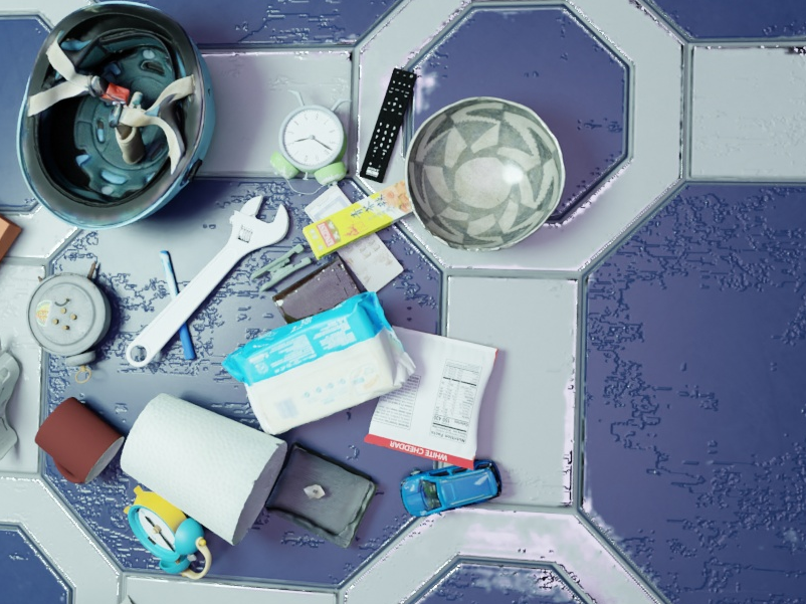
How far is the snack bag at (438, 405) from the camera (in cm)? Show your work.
Edge pixels: (448, 337), (418, 456)
Real size parallel to the image plane ≈ 14.5 cm
Apparent size = sqrt((448 - 418)^2 + (456 - 337)^2) = 123 px
Focal length ≈ 920 px
Depth = focal length * real size / apparent size = 920 * 14.5 / 123 = 108.5 cm
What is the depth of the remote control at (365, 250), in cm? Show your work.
Edge pixels: (318, 196), (388, 284)
Real size parallel to the image plane ≈ 13.7 cm
Apparent size = sqrt((388 - 318)^2 + (284 - 196)^2) = 112 px
Depth = focal length * real size / apparent size = 920 * 13.7 / 112 = 112.5 cm
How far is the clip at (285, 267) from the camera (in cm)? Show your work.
Edge pixels: (252, 279), (306, 244)
Real size parallel to the image plane ≈ 7.9 cm
Apparent size = sqrt((306 - 252)^2 + (279 - 244)^2) = 64 px
Depth = focal length * real size / apparent size = 920 * 7.9 / 64 = 113.6 cm
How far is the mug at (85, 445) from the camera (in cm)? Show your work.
Edge pixels: (46, 417), (106, 467)
Real size parallel to the image plane ≈ 9.7 cm
Apparent size = sqrt((106 - 46)^2 + (467 - 417)^2) = 78 px
Depth = focal length * real size / apparent size = 920 * 9.7 / 78 = 114.4 cm
